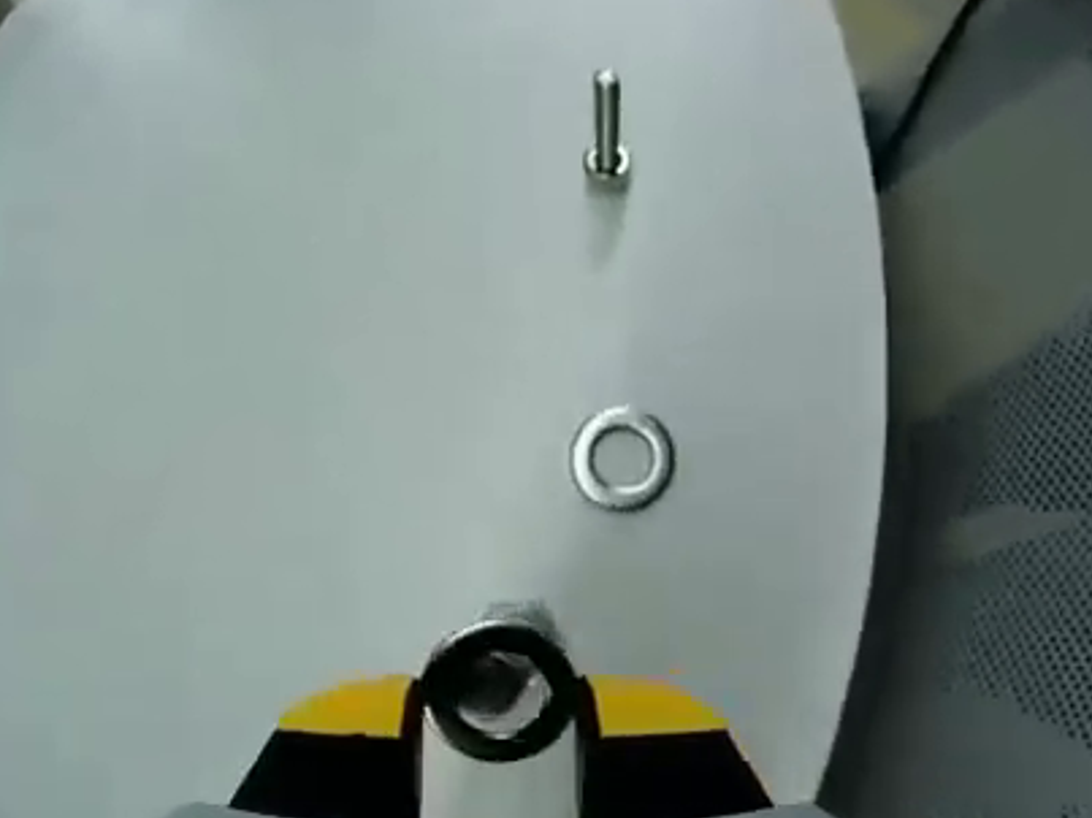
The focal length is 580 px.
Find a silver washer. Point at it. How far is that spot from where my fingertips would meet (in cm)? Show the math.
Where the fingertips would meet: at (476, 647), depth ~ 12.4 cm
Silver washer: at (630, 421), depth ~ 20.6 cm
Forward = object depth - fingertip depth = 20.6 - 12.4 = 8.2 cm
Right of the fingertips ~ 5.5 cm
Down from the fingertips ~ -5.2 cm
Distance = sqrt(forward**2 + right**2 + down**2) = sqrt(8.2**2 + 5.5**2 + (-5.2)**2) = 11.2 cm
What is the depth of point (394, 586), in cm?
20.7
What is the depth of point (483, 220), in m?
0.236
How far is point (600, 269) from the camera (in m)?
0.222
